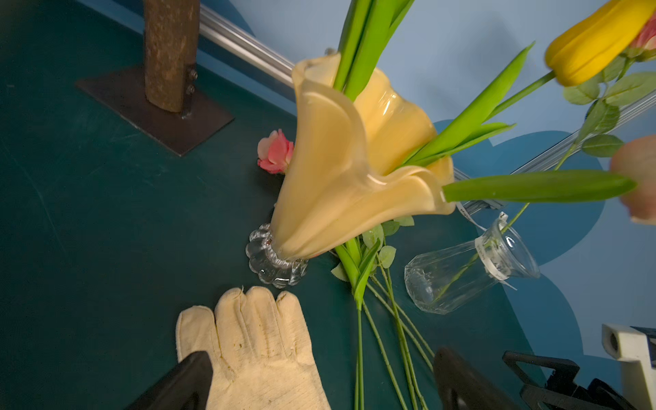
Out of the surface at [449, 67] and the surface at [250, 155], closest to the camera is the surface at [250, 155].
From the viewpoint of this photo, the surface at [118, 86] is 30.9 centimeters away.
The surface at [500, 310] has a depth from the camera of 56.7 centimeters.
